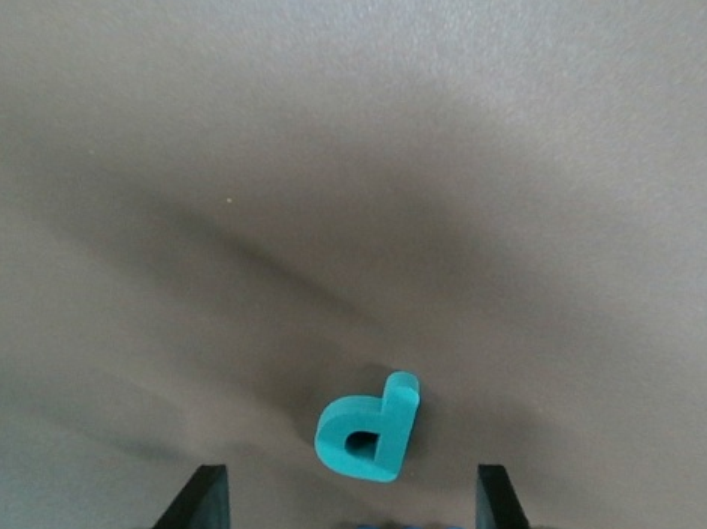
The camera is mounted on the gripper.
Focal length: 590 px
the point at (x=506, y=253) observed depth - 15.0 cm
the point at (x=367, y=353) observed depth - 16.0 cm
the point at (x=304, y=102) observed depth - 14.0 cm
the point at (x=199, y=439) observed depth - 17.0 cm
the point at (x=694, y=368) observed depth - 15.9 cm
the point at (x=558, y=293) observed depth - 15.3 cm
